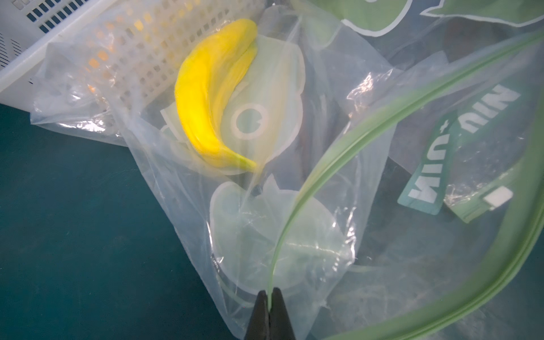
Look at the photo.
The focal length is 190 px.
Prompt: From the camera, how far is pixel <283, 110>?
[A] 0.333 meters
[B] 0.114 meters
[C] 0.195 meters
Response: C

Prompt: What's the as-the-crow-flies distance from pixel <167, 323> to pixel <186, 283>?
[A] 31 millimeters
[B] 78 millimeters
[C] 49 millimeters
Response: A

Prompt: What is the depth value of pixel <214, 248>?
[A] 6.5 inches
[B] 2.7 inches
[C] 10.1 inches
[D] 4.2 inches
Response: A

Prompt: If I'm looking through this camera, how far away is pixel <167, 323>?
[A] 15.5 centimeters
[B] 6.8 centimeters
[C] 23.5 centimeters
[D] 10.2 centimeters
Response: A

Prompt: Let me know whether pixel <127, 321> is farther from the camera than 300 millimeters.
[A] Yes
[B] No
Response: B

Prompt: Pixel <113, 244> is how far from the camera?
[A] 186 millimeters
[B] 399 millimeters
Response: A

